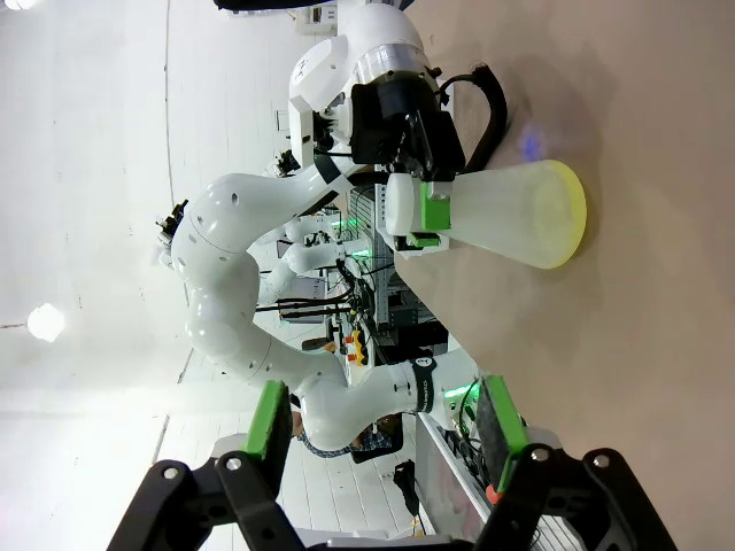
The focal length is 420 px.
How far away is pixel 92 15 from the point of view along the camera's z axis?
10.403ft

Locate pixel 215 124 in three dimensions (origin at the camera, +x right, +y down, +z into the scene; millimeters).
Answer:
(-1604, -1638, 3877)

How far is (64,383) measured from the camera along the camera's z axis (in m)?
4.030

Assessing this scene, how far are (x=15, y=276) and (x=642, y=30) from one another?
230.26 inches

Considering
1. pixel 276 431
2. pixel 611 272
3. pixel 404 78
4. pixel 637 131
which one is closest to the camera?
pixel 276 431

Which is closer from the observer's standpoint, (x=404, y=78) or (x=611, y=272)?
(x=611, y=272)

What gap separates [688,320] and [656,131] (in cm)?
14.0

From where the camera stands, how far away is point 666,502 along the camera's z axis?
0.238 m

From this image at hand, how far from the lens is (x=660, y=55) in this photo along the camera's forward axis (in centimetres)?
21.5

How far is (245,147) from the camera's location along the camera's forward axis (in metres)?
4.020

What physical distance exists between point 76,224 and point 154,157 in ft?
4.097

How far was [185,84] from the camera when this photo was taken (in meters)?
3.682

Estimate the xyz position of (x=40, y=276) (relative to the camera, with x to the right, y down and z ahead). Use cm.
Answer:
(-400.7, -8.0, 390.9)

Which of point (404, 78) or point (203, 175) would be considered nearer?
point (404, 78)

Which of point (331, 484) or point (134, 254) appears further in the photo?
point (134, 254)

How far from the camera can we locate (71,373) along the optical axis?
425.9cm

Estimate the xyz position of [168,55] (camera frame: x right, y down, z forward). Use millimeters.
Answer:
(-2127, -2392, 3542)

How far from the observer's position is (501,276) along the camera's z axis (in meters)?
0.510

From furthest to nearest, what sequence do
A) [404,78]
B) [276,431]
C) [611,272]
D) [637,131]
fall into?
[404,78] → [611,272] → [637,131] → [276,431]

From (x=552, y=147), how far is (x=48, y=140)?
5181 millimetres

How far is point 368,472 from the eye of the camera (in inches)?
131.09

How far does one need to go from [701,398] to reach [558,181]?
222 millimetres

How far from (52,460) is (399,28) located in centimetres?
440.6
